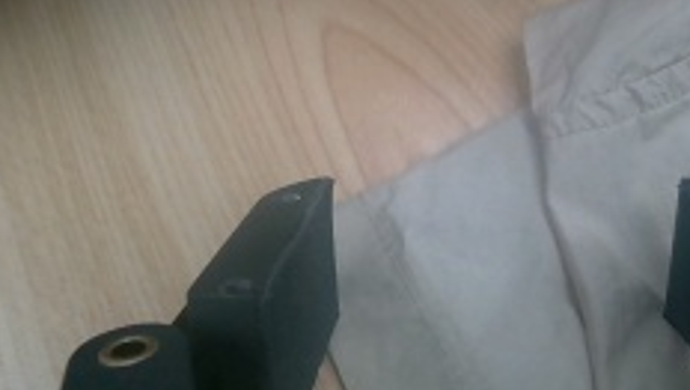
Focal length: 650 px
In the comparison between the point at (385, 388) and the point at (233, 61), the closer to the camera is the point at (385, 388).
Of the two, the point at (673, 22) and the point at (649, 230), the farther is the point at (673, 22).
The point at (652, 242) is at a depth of ninety-two millimetres.
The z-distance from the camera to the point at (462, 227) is one hundred ten millimetres.
